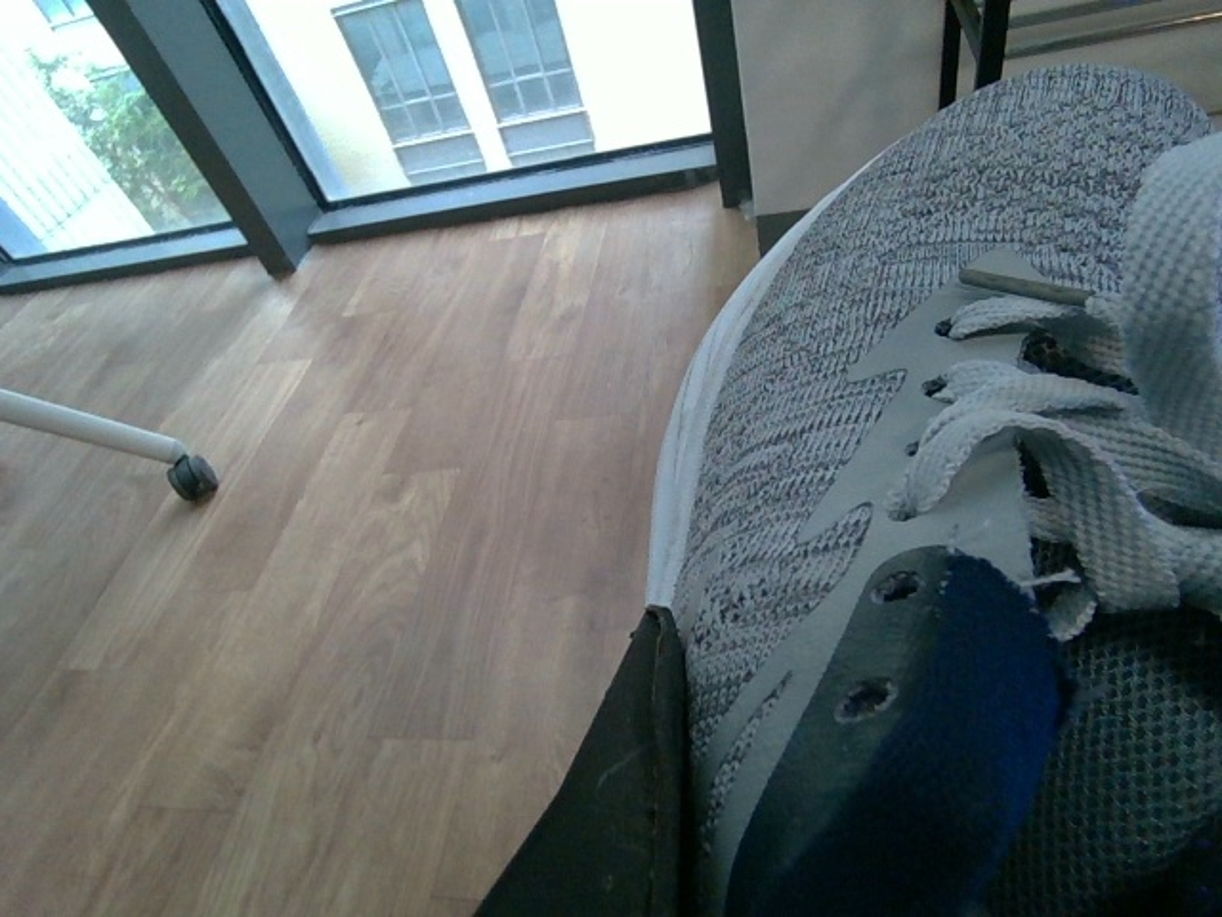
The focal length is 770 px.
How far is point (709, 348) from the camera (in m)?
0.181
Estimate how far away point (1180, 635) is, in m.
0.073
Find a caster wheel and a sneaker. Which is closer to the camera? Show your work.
Caster wheel: at (193, 478), depth ≈ 101.8 cm
Sneaker: at (898, 759), depth ≈ 5.9 cm
Compare the depths: 5.9 < 101.8
Closer to the camera: sneaker
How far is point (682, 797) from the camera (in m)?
0.072
